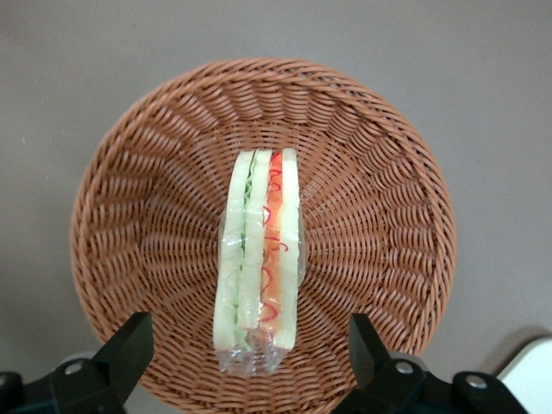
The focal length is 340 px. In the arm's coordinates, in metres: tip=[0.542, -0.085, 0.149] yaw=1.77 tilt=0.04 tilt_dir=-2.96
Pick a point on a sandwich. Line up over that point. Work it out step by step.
Sandwich: pixel (259, 259)
Going straight down, the gripper lands at: (257, 295)
Gap right in the image ≈ 0.001 m
Gap up in the image ≈ 0.017 m
Image right, in the arm's axes = (cos(yaw), sin(yaw)) = (cos(1.77), sin(1.77)) = (-0.198, 0.980)
Image up, in the arm's axes = (-sin(yaw), cos(yaw)) = (-0.980, -0.198)
Move = gap right × image right + gap up × image up = 0.001 × (-0.198, 0.980) + 0.017 × (-0.980, -0.198) = (-0.017, -0.002) m
New position = tip + move = (0.542, -0.085) + (-0.017, -0.002) = (0.525, -0.087) m
Length of the move = √((-0.017)² + (-0.002)²) = 0.017 m
Lined up before the move (within 0.02 m)? 0.017 < 0.02, so yes
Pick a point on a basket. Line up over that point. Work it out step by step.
Basket: pixel (156, 215)
Going straight down, the gripper lands at: (257, 295)
Gap right in the image ≈ -0.093 m
Gap up in the image ≈ 0.034 m
Image right, in the arm's axes = (cos(yaw), sin(yaw)) = (cos(1.77), sin(1.77)) = (-0.198, 0.980)
Image up, in the arm's axes = (-sin(yaw), cos(yaw)) = (-0.980, -0.198)
Move = gap right × image right + gap up × image up = -0.093 × (-0.198, 0.980) + 0.034 × (-0.980, -0.198) = (-0.015, -0.098) m
New position = tip + move = (0.542, -0.085) + (-0.015, -0.098) = (0.527, -0.183) m
Length of the move = √((-0.015)² + (-0.098)²) = 0.099 m
Lined up before the move (within 0.02 m)? 0.099 ≥ 0.02, so no
